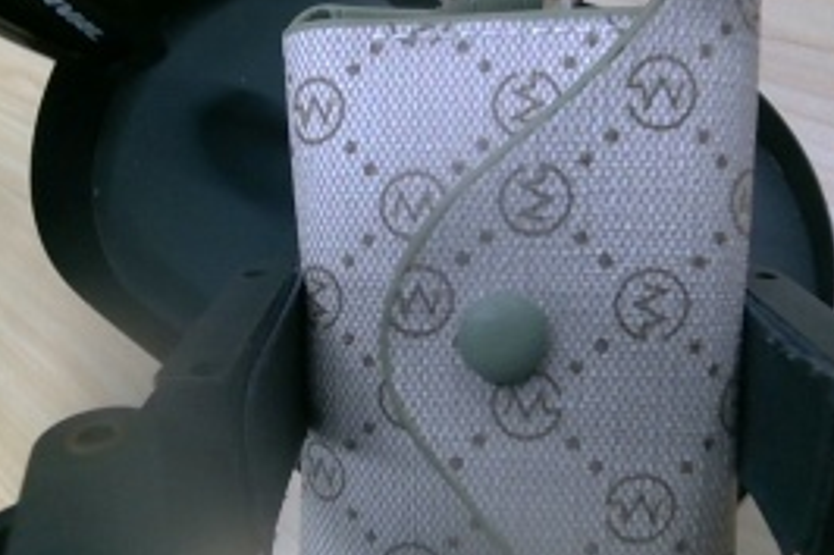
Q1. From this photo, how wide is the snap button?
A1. 1.0 cm

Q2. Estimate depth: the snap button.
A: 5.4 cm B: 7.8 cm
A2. B

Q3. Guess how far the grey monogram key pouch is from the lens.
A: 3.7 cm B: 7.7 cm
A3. B

